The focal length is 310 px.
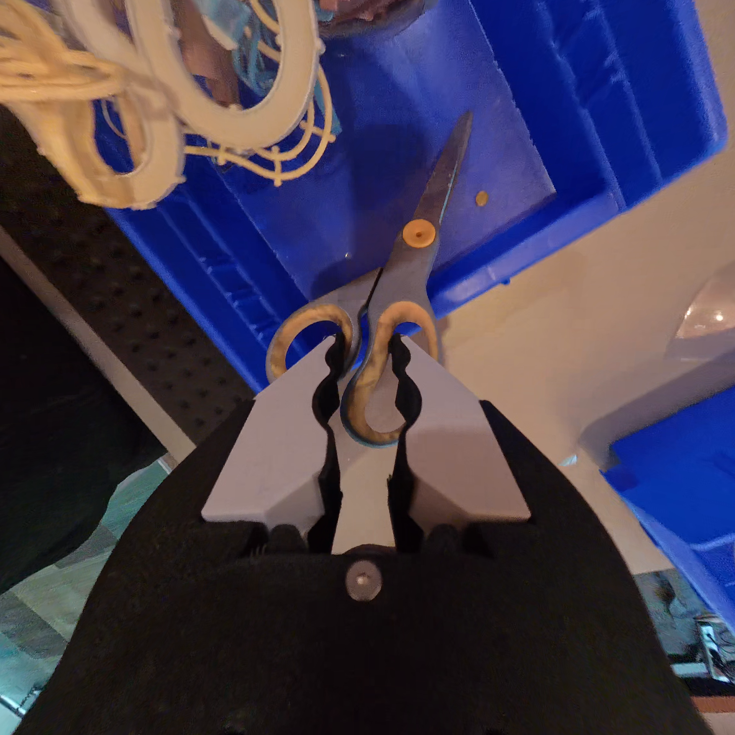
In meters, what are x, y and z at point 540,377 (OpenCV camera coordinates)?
(0.136, 0.008, 0.243)

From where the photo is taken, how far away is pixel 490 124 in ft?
0.62

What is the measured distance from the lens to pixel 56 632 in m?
2.79

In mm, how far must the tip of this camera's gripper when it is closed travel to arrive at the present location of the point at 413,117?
150

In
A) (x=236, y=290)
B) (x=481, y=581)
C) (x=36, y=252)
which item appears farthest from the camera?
(x=36, y=252)

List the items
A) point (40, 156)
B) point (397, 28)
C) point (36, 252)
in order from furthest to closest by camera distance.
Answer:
point (36, 252), point (40, 156), point (397, 28)

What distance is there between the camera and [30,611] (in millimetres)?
2734

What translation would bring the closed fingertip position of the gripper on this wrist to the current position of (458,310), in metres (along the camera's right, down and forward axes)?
(0.069, -0.029, 0.083)

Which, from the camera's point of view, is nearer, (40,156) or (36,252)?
(40,156)

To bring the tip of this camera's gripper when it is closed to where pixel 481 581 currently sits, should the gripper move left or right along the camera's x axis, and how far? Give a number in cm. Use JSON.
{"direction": "right", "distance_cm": 1.8}

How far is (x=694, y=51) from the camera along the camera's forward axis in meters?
0.10

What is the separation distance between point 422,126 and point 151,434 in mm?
437

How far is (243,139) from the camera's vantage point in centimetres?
10.0

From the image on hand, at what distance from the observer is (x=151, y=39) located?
0.08m

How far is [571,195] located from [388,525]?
325 mm

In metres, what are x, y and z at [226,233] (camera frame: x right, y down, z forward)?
(-0.093, -0.088, 0.204)

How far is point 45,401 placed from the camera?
27.7 centimetres

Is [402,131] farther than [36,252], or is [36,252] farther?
[36,252]

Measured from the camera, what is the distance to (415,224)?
0.17 metres

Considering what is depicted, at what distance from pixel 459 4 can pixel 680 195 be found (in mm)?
169

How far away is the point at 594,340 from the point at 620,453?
0.09 metres

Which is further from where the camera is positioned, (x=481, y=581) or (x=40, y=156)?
(x=40, y=156)

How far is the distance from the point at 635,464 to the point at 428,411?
22.3 cm

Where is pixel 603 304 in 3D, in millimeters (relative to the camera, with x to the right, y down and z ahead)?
(165, -44, 215)

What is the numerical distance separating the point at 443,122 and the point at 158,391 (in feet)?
1.03

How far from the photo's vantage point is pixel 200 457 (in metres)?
0.07

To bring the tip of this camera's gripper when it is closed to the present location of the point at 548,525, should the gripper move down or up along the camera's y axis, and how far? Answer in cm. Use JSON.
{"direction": "down", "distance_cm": 4.6}
